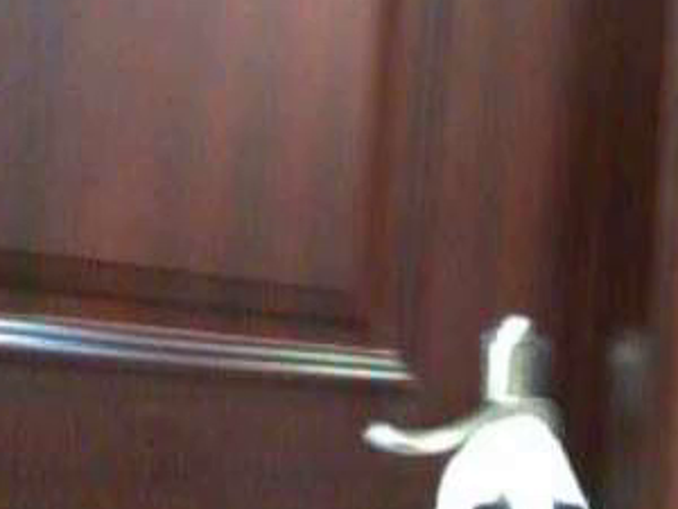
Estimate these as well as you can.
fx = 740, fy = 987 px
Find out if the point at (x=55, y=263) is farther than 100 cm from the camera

no

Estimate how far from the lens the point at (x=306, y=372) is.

50.7 cm

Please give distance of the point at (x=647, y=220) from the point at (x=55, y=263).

38.7 cm

